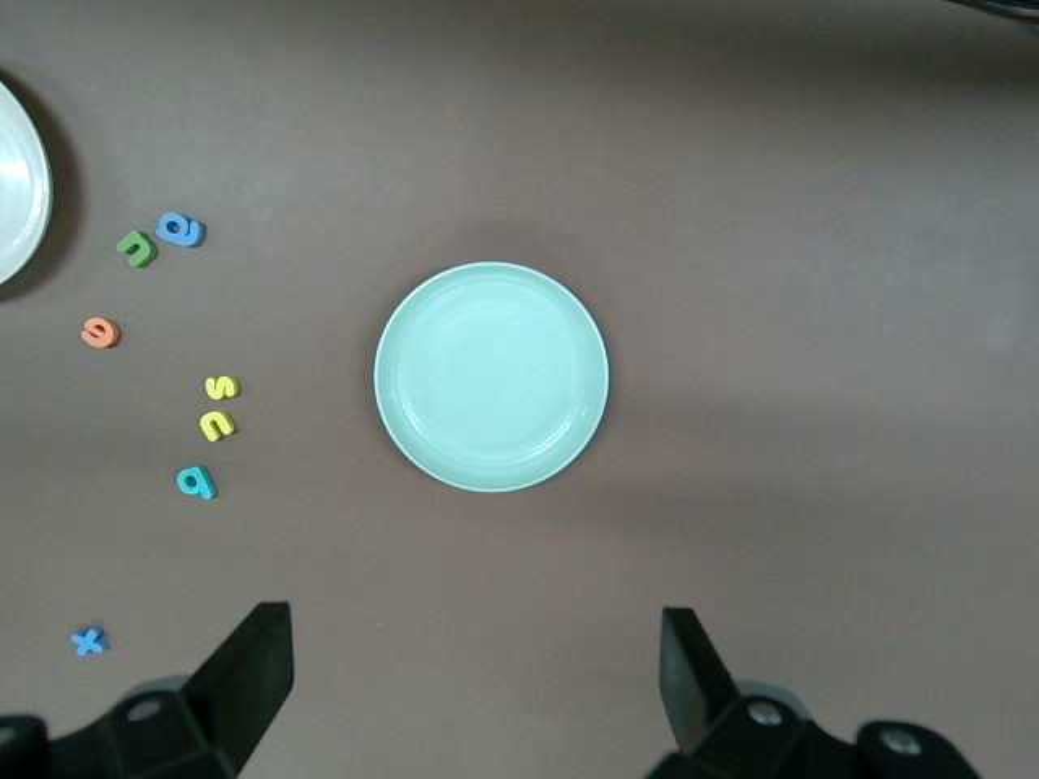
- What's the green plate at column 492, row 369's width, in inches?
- Around 8 in.
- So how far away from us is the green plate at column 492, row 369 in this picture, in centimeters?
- Around 55 cm.
